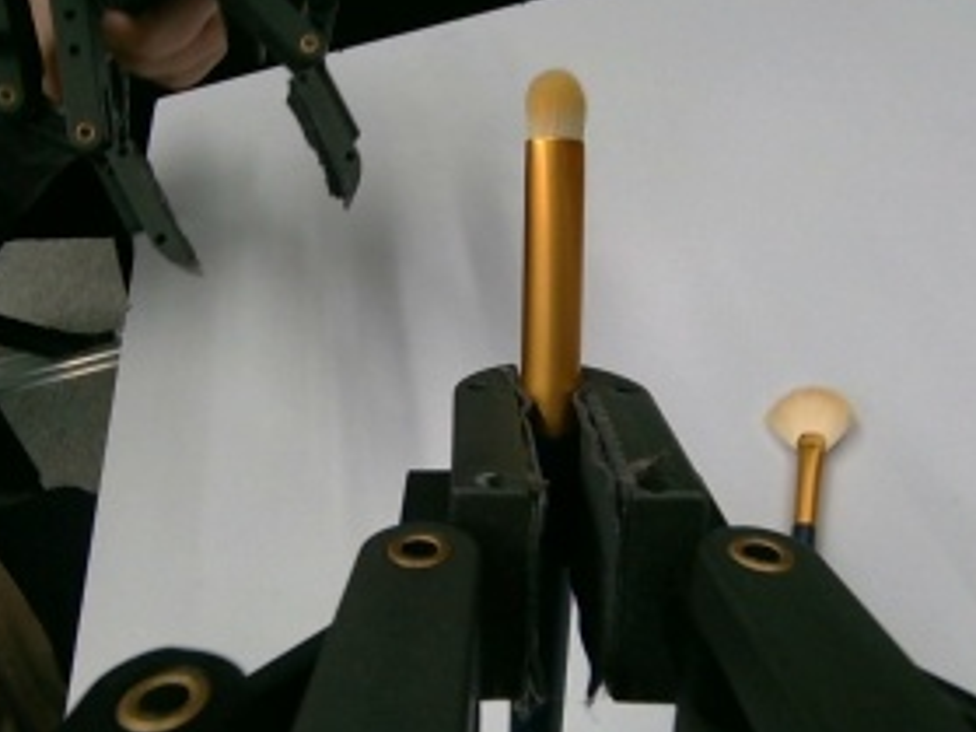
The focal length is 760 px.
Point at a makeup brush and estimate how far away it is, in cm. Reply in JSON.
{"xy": [554, 99], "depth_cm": 9.2}
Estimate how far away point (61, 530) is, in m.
0.416
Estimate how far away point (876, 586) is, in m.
0.228
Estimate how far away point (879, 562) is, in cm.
23.3
